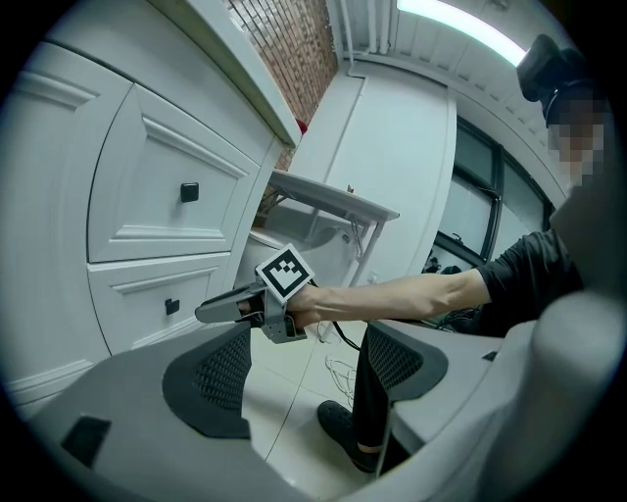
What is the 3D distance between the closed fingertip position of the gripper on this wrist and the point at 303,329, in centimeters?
15.5

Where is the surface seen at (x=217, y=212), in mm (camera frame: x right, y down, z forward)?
(-192, -77, 265)

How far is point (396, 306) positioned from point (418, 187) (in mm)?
1292

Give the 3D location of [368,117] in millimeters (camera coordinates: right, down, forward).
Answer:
(544, -1296, 1101)

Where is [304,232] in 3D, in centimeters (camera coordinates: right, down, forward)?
(-7.6, -15.0, 127.1)

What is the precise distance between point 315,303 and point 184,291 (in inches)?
10.73

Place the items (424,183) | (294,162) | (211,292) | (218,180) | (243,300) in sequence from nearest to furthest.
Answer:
(243,300) < (218,180) < (211,292) < (424,183) < (294,162)

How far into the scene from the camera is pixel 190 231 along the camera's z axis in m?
0.222

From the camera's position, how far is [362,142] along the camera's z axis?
3.719 ft

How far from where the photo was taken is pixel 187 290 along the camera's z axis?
25.3 centimetres

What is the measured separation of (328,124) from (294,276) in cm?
162.8

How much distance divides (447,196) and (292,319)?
1557mm

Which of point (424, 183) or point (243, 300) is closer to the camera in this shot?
point (243, 300)

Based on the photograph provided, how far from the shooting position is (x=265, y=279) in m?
0.197

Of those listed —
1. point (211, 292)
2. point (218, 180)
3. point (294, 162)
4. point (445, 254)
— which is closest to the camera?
point (218, 180)

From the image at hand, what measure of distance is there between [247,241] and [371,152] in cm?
125.8

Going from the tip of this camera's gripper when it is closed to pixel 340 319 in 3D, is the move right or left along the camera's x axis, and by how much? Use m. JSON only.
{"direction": "right", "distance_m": 0.039}

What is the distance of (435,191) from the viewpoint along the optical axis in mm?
1023

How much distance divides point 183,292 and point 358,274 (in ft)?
2.215

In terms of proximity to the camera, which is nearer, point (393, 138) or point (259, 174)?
point (259, 174)

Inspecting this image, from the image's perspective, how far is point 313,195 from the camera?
69.5 centimetres

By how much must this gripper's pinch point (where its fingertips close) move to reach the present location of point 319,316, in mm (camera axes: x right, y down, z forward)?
(4, 56, 122)

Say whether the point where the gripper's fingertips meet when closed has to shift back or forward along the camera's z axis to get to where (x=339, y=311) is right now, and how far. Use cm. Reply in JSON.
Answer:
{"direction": "forward", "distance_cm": 12.3}

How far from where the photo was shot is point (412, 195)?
3.516ft

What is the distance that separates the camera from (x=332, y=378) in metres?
0.524

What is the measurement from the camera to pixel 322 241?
0.773 m

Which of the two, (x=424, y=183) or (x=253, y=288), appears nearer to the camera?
(x=253, y=288)
